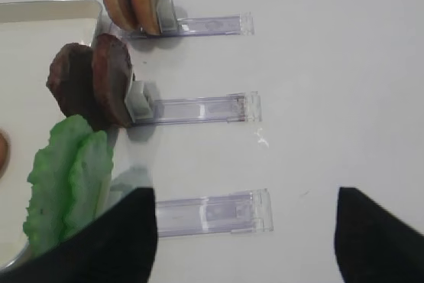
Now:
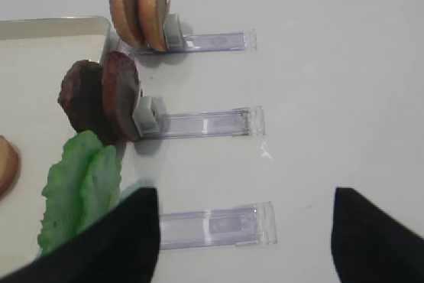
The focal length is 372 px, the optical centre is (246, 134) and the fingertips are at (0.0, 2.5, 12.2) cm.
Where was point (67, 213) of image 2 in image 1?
[55, 199]
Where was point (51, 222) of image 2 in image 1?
[37, 209]
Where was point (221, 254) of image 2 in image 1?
[216, 241]
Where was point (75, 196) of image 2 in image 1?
[63, 183]
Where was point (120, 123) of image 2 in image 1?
[111, 108]
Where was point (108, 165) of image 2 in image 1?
[99, 151]
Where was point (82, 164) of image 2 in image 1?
[71, 149]
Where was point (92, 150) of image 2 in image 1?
[81, 135]
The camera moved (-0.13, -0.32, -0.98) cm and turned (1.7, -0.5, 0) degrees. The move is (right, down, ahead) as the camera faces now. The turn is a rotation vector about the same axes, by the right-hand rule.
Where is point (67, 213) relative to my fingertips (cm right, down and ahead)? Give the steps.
In image 1: (55, 199)
Lens distortion: small
Without the rotation = (55, 199) rotated by (-1.7, 0.5, 0) degrees = (58, 210)
Shift in x = 58 - 67 = -9 px, too small to triangulate
Depth by eye ≈ 24.9 cm
Right of the camera = (x - centre x) × depth / focal length = (67 - 246) × 24.9 / 372 = -12.0 cm
Down from the camera = (y - centre y) × depth / focal length = (213 - 134) × 24.9 / 372 = 5.3 cm
From the fingertips = (right, down, depth) - fingertips = (-12.0, 5.3, 24.9) - (0.0, 2.5, 12.2) = (-12.0, 2.8, 12.7) cm
Between the fingers? no
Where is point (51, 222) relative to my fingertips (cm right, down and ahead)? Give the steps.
In image 1: (37, 209)
Lens distortion: small
Without the rotation = (37, 209) rotated by (-1.7, 0.5, 0) degrees = (40, 220)
Shift in x = 40 - 51 = -11 px
Pixels from centre = 40 - 246 = -206 px
Depth = (focal length × move right - pixels from centre × move ahead) / shift = (372 × (-0.13) - (-206) × (-0.98)) / (-11) = (-48.36 - 201.88) / (-11) = -250.24 / (-11) = 22.7 cm
Right of the camera = (x - centre x) × depth / focal length = (51 - 246) × 22.7 / 372 = -11.9 cm
Down from the camera = (y - centre y) × depth / focal length = (222 - 134) × 22.7 / 372 = 5.4 cm
From the fingertips = (right, down, depth) - fingertips = (-11.9, 5.4, 22.7) - (0.0, 2.5, 12.2) = (-11.9, 2.9, 10.5) cm
Between the fingers? no
